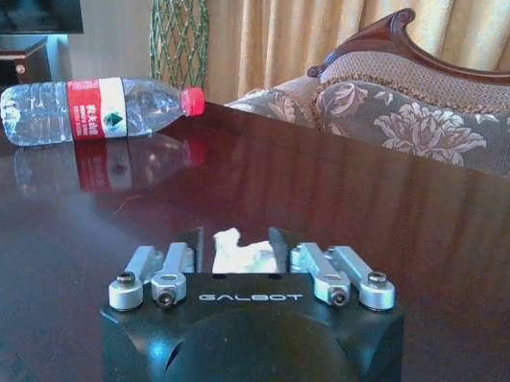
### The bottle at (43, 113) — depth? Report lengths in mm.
368 mm

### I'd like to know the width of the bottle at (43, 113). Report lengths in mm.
60 mm

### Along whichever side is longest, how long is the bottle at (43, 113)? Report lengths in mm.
206 mm

